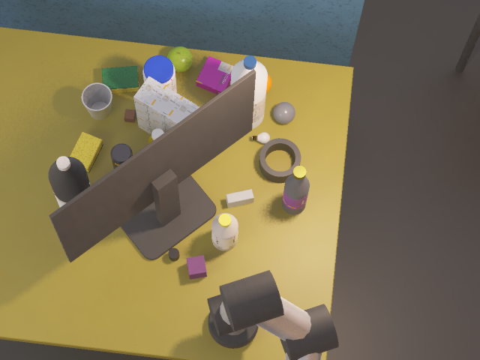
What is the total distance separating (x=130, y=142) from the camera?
296.6cm

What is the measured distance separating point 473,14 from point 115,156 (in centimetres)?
161.7

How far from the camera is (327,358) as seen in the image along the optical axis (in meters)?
3.49

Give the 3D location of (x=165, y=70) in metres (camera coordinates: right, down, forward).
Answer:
(-0.184, -0.271, 2.869)

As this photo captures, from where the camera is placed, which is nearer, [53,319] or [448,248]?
[53,319]

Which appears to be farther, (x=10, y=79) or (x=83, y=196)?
(x=10, y=79)

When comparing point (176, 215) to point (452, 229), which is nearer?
point (176, 215)

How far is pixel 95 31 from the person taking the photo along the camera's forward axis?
11.294 ft

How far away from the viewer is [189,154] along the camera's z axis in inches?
104.79

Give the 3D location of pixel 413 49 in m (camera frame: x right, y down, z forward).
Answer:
(0.576, -0.431, 3.851)

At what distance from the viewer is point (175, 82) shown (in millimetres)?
2943

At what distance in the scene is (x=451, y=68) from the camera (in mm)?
3830

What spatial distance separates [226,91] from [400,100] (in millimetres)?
1406

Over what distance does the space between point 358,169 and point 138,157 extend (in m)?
1.39

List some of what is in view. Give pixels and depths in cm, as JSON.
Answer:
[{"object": "sponge", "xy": [121, 79], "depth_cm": 299.3}, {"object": "block", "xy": [239, 198], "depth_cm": 287.9}]

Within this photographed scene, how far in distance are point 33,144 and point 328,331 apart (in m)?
1.04

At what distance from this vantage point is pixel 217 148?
108.60 inches

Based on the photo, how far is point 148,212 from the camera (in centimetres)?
289.2
